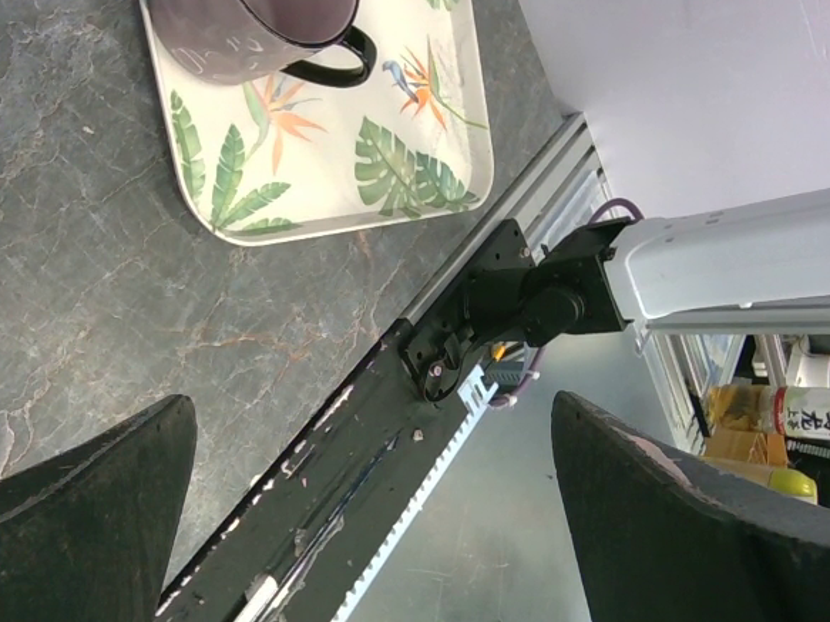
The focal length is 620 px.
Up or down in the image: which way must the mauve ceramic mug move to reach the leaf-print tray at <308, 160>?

Down.

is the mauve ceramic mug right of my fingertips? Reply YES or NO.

NO.

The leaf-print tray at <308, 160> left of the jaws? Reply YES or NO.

YES.

